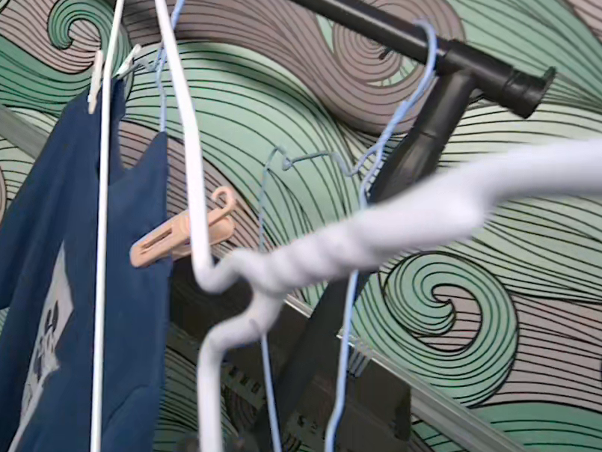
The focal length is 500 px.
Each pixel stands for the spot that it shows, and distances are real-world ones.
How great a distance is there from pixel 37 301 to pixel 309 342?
302 millimetres

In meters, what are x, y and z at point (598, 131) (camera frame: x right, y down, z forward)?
(0.301, -0.096, 0.584)

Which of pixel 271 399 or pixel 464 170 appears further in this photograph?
pixel 271 399

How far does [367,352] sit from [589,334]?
0.233 m

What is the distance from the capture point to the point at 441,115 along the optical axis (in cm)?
32.6

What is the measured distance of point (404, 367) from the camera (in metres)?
0.671

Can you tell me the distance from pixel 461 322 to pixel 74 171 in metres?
0.469

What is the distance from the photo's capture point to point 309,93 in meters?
0.628

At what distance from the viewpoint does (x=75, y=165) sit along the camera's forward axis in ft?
1.531

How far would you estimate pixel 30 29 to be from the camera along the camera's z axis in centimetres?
67.2

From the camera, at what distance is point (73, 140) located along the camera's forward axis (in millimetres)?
477

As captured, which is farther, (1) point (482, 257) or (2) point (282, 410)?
(1) point (482, 257)

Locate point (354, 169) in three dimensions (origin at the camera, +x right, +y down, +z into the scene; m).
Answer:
(0.061, -0.067, 0.636)

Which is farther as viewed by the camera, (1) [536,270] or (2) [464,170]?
(1) [536,270]

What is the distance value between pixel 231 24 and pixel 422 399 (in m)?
0.481

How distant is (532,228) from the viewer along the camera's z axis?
2.020ft

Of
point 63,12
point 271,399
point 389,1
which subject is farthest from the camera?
point 63,12

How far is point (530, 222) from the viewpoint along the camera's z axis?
61.5 cm

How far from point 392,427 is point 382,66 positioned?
0.391 metres

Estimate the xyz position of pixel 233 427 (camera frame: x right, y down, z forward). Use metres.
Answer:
(-0.088, 0.229, 0.640)

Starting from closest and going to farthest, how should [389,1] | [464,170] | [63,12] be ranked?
[464,170] < [389,1] < [63,12]

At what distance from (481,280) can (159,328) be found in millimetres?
481

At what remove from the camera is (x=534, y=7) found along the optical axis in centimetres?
57.5
